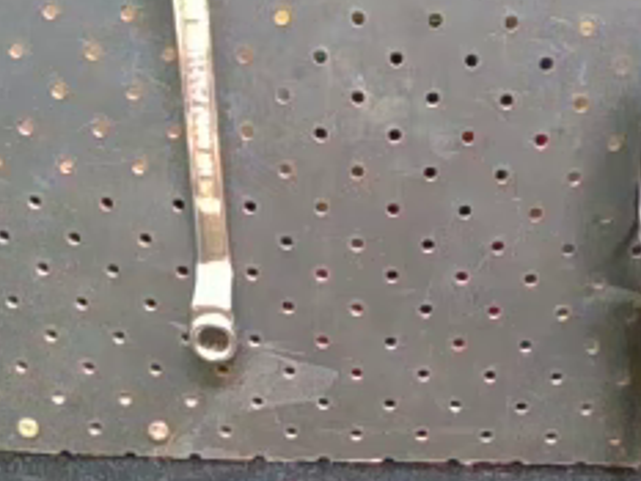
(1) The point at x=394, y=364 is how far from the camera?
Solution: 0.343 m
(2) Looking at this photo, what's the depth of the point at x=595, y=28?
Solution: 0.304 m
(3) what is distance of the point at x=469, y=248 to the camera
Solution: 0.328 m
